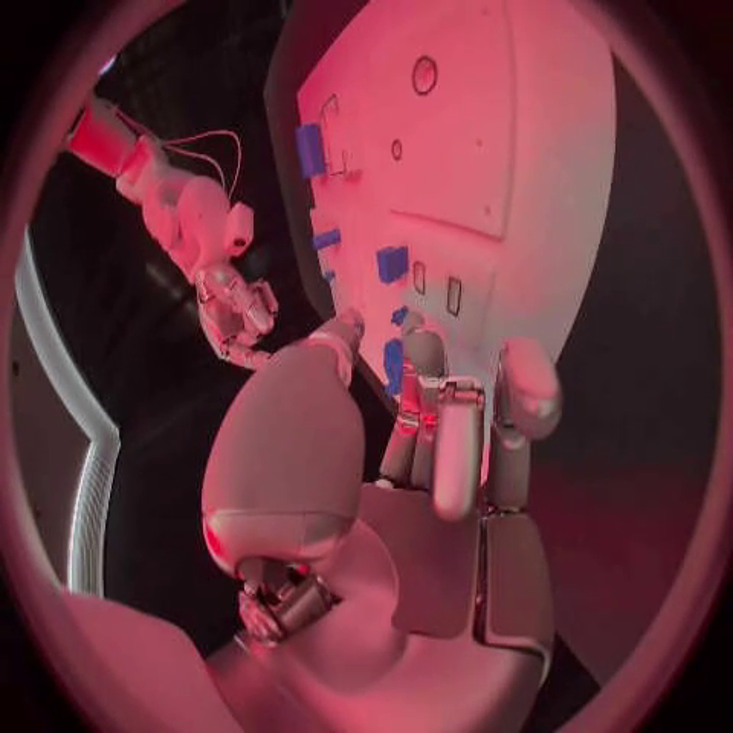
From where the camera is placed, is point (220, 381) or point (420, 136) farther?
point (220, 381)

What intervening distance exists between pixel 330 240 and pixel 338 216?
0.033 m

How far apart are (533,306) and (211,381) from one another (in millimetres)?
1302

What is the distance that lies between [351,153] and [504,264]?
167 millimetres

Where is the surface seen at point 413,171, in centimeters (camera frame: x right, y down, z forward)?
(3.1, -11.3, 12.3)

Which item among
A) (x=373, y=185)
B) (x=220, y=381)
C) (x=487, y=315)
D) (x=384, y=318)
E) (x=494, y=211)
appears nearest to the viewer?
(x=494, y=211)

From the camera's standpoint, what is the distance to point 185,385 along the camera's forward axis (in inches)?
37.74

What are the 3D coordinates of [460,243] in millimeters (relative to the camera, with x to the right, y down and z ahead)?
(61, -66, 122)

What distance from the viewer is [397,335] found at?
0.819ft

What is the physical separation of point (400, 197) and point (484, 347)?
11.5cm

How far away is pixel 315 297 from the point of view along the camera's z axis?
1.843 ft

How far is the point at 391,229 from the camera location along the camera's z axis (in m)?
0.177

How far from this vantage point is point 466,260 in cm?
12.3

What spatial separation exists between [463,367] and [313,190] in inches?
13.01

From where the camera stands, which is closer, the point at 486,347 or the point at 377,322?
the point at 486,347

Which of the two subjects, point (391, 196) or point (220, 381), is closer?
point (391, 196)

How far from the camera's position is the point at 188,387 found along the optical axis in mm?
945

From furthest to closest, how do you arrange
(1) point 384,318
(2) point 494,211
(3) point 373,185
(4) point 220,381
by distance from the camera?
1. (4) point 220,381
2. (1) point 384,318
3. (3) point 373,185
4. (2) point 494,211

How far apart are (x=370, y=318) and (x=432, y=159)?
0.207 metres

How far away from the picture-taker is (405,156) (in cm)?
12.2

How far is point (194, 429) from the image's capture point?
30.04 inches

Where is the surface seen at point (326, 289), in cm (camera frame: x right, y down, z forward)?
(-9.7, -13.2, 43.3)

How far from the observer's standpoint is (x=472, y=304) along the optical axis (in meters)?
0.130
